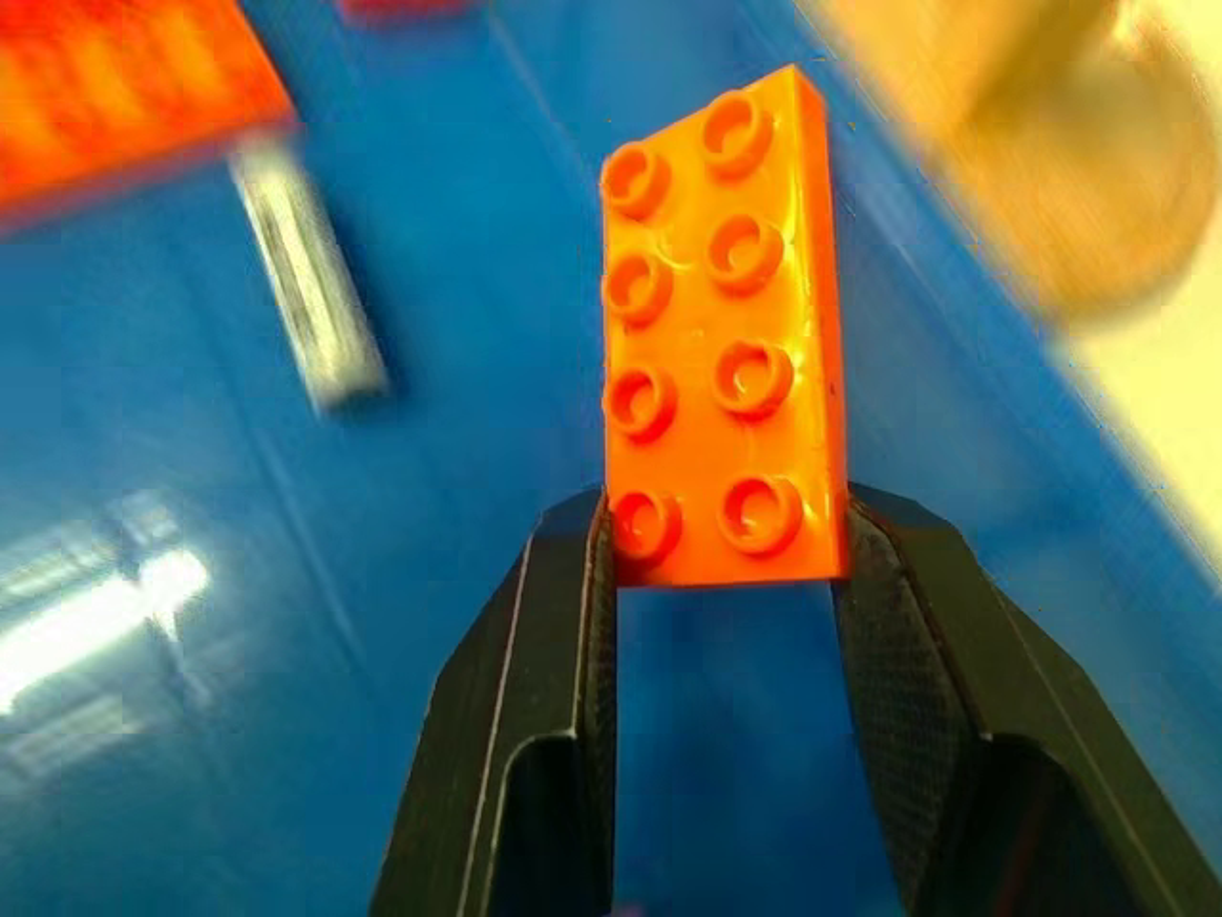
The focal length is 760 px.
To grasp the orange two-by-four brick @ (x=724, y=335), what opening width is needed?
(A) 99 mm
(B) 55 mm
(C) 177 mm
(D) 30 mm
D
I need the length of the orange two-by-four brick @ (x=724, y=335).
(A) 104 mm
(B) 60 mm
B
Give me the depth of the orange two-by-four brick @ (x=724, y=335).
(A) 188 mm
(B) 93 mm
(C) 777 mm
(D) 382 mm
B
